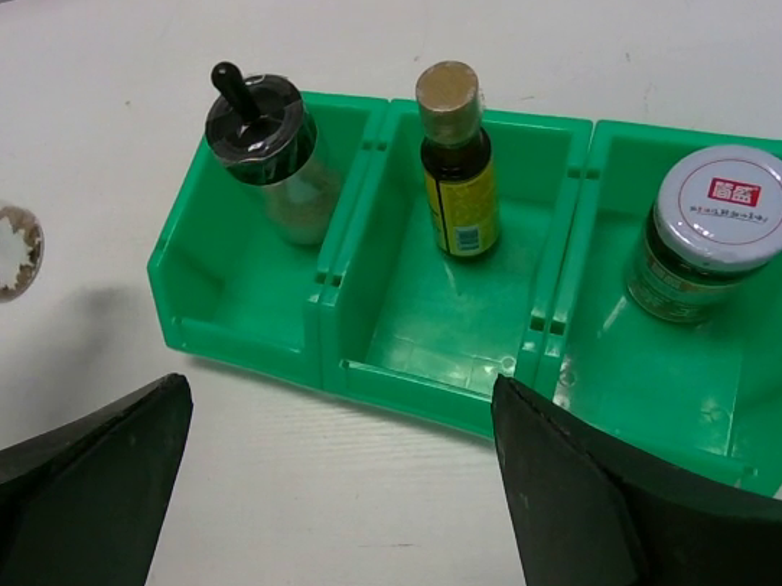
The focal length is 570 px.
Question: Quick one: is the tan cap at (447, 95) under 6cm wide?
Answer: Yes.

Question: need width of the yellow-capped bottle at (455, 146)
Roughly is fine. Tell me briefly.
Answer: Close to 3cm.

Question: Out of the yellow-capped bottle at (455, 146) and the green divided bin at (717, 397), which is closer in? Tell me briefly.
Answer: The closer one is the yellow-capped bottle.

